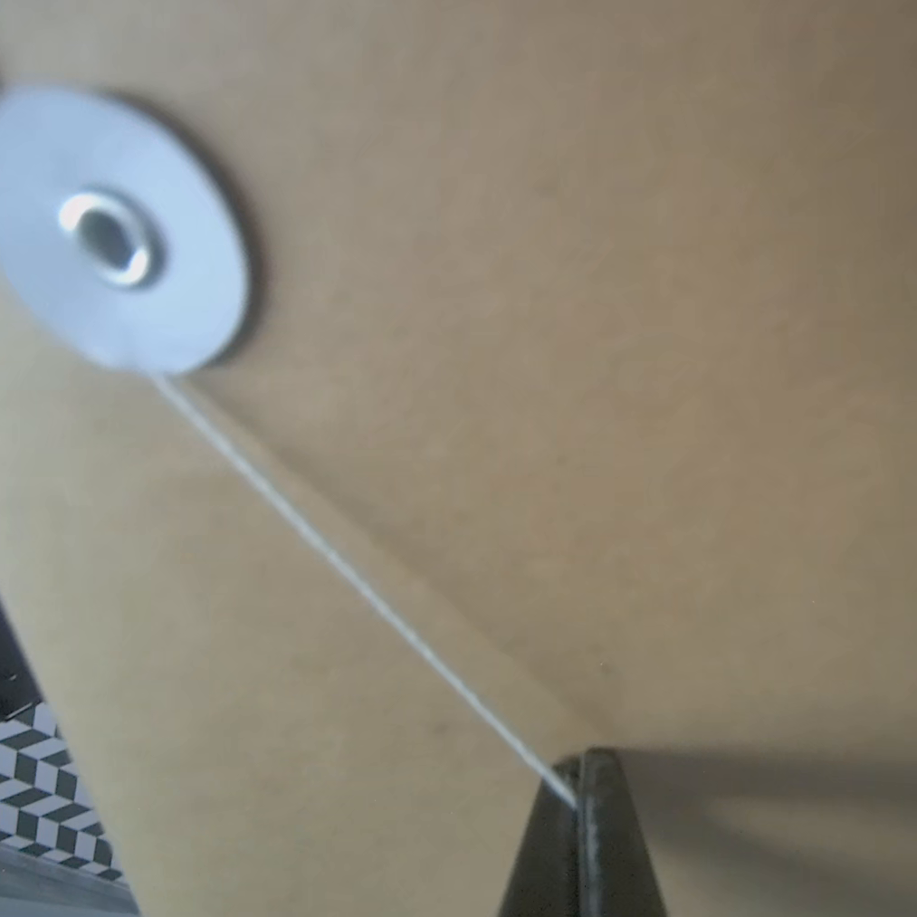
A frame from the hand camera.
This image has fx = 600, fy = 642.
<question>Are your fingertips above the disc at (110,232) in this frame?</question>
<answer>no</answer>
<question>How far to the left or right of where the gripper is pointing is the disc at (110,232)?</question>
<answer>50 millimetres left</answer>
